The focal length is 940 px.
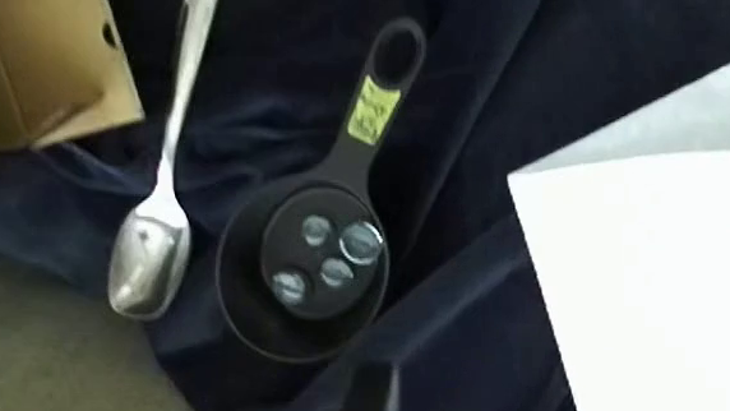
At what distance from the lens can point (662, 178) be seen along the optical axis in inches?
14.00

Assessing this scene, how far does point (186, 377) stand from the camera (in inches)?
19.43

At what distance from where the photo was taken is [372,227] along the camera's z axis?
46.7 cm

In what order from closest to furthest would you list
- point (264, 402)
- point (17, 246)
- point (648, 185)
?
point (648, 185) → point (264, 402) → point (17, 246)

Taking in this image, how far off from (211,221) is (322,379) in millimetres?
101

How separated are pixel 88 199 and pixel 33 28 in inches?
3.47

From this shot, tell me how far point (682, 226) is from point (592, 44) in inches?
4.88

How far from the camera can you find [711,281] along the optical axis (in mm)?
353

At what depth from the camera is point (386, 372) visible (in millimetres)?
149

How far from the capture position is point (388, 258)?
461 mm

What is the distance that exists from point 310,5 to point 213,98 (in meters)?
0.068

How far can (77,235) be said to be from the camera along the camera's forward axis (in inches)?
20.69

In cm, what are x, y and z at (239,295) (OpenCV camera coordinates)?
(-6.1, 4.5, 46.7)

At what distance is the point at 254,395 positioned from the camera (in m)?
0.474

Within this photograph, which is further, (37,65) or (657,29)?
(37,65)

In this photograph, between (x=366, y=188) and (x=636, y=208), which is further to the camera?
(x=366, y=188)

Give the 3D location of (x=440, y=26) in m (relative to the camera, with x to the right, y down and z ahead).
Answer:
(0.038, -0.086, 0.464)

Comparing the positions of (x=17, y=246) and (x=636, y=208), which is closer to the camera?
(x=636, y=208)

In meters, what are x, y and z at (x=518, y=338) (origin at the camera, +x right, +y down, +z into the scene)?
(0.072, 0.063, 0.432)

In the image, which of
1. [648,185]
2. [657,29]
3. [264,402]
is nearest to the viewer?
[648,185]

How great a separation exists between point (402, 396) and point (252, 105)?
0.162m

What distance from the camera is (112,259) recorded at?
49.3 centimetres

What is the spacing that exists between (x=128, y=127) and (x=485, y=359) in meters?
0.215
